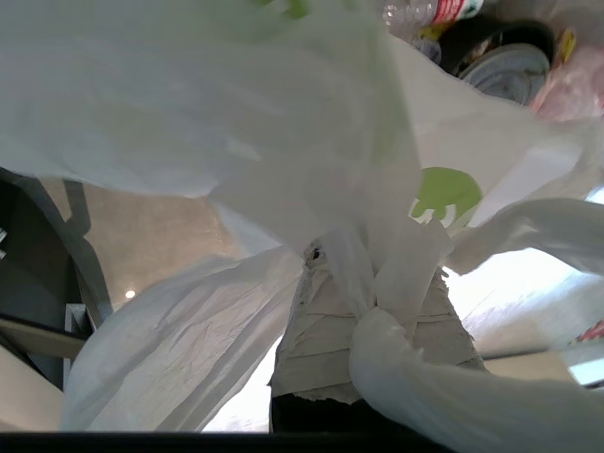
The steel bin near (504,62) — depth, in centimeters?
Its depth is about 48.7 centimeters.

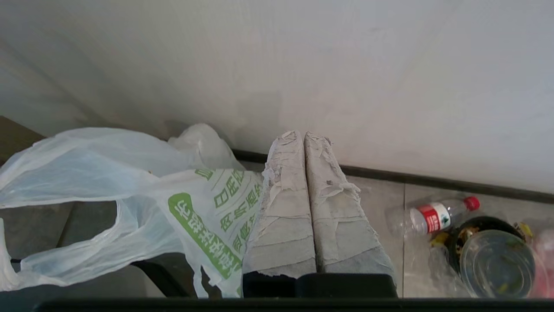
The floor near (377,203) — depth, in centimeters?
Its depth is about 68.2 centimeters.

